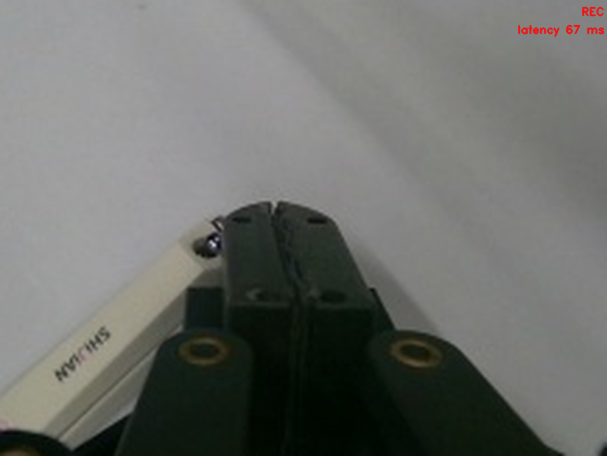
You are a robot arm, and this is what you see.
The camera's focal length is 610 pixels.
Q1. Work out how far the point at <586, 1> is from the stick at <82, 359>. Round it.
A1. roughly 13 cm

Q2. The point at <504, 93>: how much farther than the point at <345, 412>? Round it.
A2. roughly 6 cm

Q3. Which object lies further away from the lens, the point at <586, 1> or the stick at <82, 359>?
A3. the point at <586, 1>

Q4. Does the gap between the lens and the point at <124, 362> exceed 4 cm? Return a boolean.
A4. true

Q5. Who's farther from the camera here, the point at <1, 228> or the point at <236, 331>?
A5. the point at <1, 228>

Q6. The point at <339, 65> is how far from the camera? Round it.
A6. roughly 14 cm

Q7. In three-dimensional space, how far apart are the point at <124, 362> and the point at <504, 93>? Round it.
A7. roughly 10 cm

